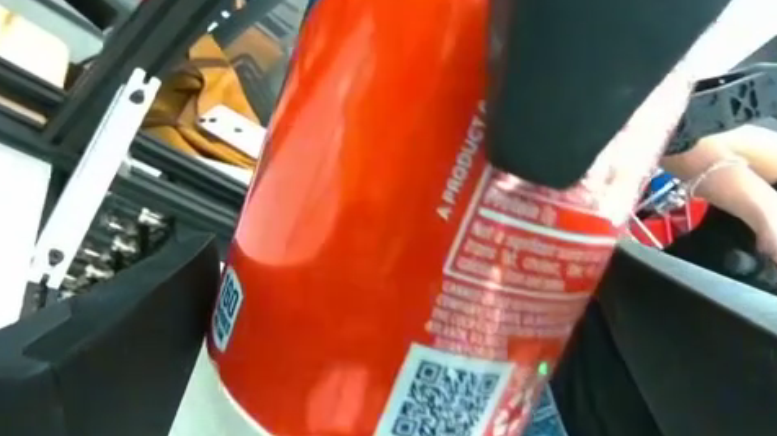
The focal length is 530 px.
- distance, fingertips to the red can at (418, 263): 3.8 cm
